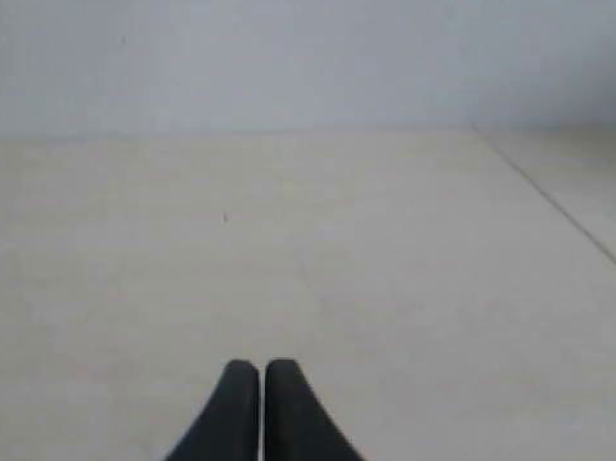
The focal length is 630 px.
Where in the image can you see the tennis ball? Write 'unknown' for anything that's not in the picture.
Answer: unknown
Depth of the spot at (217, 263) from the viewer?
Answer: Around 471 mm
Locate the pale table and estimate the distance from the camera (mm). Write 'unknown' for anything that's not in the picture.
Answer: (55, 275), 447 mm
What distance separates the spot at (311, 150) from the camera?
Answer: Around 658 mm
